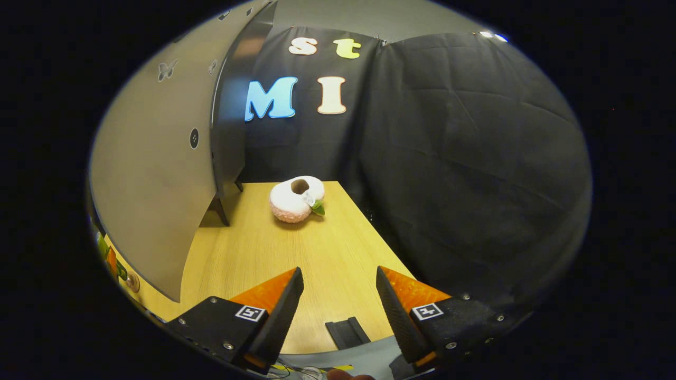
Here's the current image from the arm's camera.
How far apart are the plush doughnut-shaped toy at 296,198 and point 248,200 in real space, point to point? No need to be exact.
The direct distance between the plush doughnut-shaped toy at 296,198 and point 248,200 works out to 0.25 metres.
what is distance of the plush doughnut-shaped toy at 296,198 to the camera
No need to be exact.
The z-distance from the camera to the plush doughnut-shaped toy at 296,198 is 0.44 metres.
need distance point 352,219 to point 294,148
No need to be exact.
The estimated distance from point 294,148 to point 352,219 is 0.60 metres.
